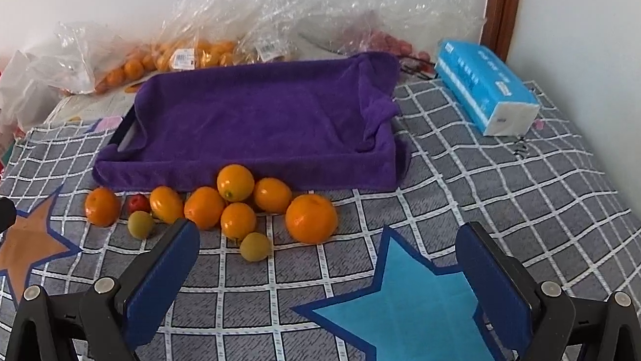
Accounting for perspective, the smaller of the blue tissue pack at (x=502, y=108) and the large orange at (x=310, y=218) is the large orange.
The way the large orange at (x=310, y=218) must go, vertically in the frame, to land at the purple towel at (x=304, y=123) is up.
toward the purple towel at (x=304, y=123), the camera-relative depth direction for the large orange at (x=310, y=218): farther
Since the purple towel at (x=304, y=123) won't move, the blue tissue pack at (x=502, y=108) must go to the left in the image to meet it.
Which way the blue tissue pack at (x=502, y=108) moves to reach the large orange at (x=310, y=218), left or right in the image: left.
